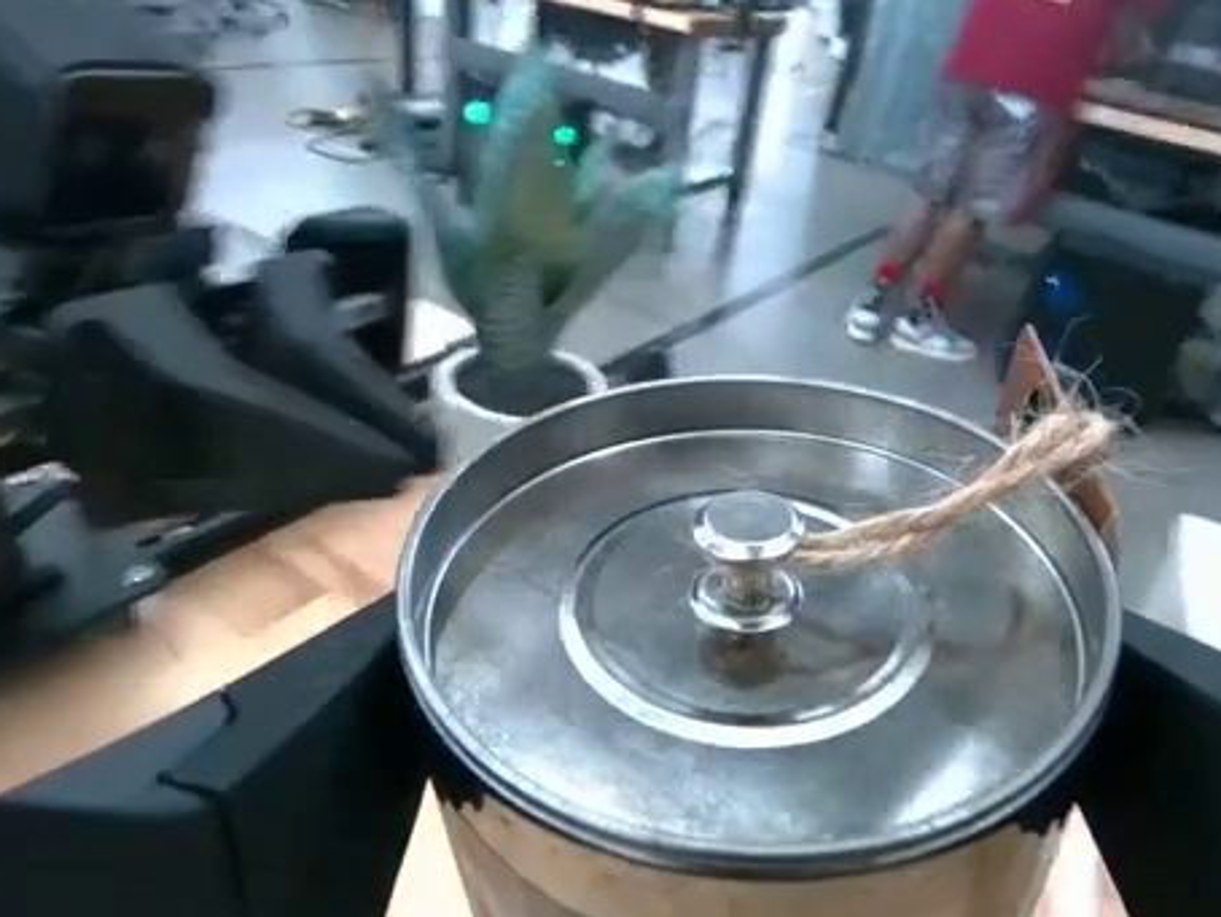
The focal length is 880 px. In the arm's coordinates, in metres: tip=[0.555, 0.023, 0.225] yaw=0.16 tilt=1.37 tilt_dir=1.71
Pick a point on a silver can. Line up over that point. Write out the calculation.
Silver can: pixel (765, 743)
Going straight down, the gripper lands at: (752, 621)
Gap right in the picture ≈ -0.002 m
Gap up in the picture ≈ -0.025 m
Picture right, in the arm's axes = (cos(yaw), sin(yaw)) = (cos(0.16), sin(0.16)) = (0.987, 0.159)
Picture up, in the arm's axes = (-sin(yaw), cos(yaw)) = (-0.159, 0.987)
Move = gap right × picture right + gap up × picture up = -0.002 × (0.987, 0.159) + (-0.025) × (-0.159, 0.987) = (0.002, -0.025) m
Goal = tip + move = (0.555, 0.023) + (0.002, -0.025) = (0.557, -0.002) m
Length of the move = √(0.002² + (-0.025)²) = 0.025 m
Already lined up (within 0.02 m)? 0.025 ≥ 0.02, so no
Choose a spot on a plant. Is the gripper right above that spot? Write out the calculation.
Plant: pixel (560, 221)
Going straight down, the gripper lands at: (752, 621)
Gap right in the picture ≈ -0.057 m
Gap up in the picture ≈ 0.322 m
Picture right, in the arm's axes = (cos(yaw), sin(yaw)) = (cos(0.16), sin(0.16)) = (0.987, 0.159)
Picture up, in the arm's axes = (-sin(yaw), cos(yaw)) = (-0.159, 0.987)
Move = gap right × picture right + gap up × picture up = -0.057 × (0.987, 0.159) + 0.322 × (-0.159, 0.987) = (-0.107, 0.309) m
Goal = tip + move = (0.555, 0.023) + (-0.107, 0.309) = (0.448, 0.332) m
Length of the move = √((-0.107)² + 0.309²) = 0.327 m
Lined up (within 0.02 m)? 0.327 ≥ 0.02, so no
